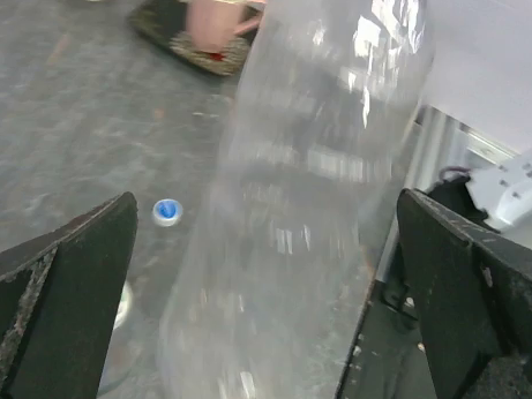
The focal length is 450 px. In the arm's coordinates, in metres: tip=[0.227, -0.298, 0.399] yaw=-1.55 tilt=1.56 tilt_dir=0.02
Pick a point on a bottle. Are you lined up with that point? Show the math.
Bottle: pixel (279, 226)
Spot straight below the gripper: (267, 203)
Error right in the image ≈ 0.005 m
Error up in the image ≈ -0.006 m
Image right, in the arm's axes = (cos(yaw), sin(yaw)) = (cos(-1.55), sin(-1.55)) = (0.021, -1.000)
Image up, in the arm's axes = (-sin(yaw), cos(yaw)) = (1.000, 0.021)
Move = error right × image right + error up × image up = 0.005 × (0.021, -1.000) + (-0.006) × (1.000, 0.021) = (-0.006, -0.005) m
New position = tip + move = (0.227, -0.298) + (-0.006, -0.005) = (0.221, -0.303) m
Distance to move = √((-0.006)² + (-0.005)²) = 0.008 m
Lined up (within 0.02 m)? 0.008 < 0.02, so yes
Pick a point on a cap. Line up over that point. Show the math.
Cap: pixel (166, 211)
Spot straight below the gripper: (267, 203)
Error right in the image ≈ -0.028 m
Error up in the image ≈ 0.202 m
Image right, in the arm's axes = (cos(yaw), sin(yaw)) = (cos(-1.55), sin(-1.55)) = (0.021, -1.000)
Image up, in the arm's axes = (-sin(yaw), cos(yaw)) = (1.000, 0.021)
Move = error right × image right + error up × image up = -0.028 × (0.021, -1.000) + 0.202 × (1.000, 0.021) = (0.201, 0.032) m
New position = tip + move = (0.227, -0.298) + (0.201, 0.032) = (0.428, -0.266) m
Distance to move = √(0.201² + 0.032²) = 0.204 m
Lined up to begin with (within 0.02 m)? 0.204 ≥ 0.02, so no
